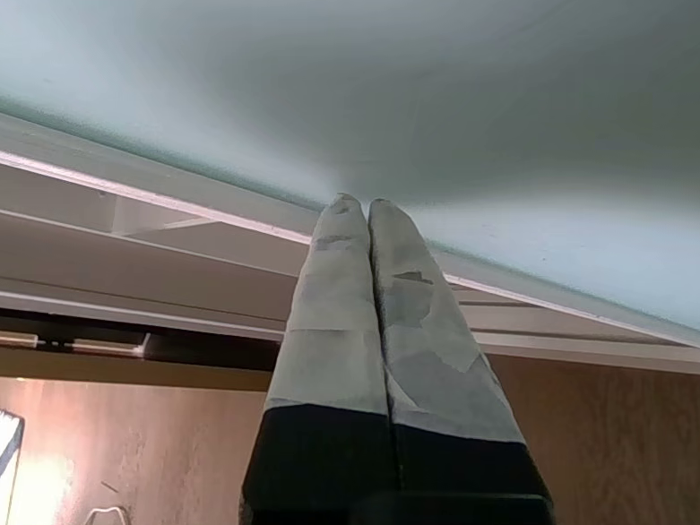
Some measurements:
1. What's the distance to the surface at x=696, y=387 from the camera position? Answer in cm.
75 centimetres
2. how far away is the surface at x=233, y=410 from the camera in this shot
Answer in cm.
142 centimetres
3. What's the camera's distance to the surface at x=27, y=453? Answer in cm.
240 centimetres
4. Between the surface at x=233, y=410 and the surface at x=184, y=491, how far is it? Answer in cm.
30 centimetres
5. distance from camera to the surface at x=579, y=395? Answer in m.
0.85 metres
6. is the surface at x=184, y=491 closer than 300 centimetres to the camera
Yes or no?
yes
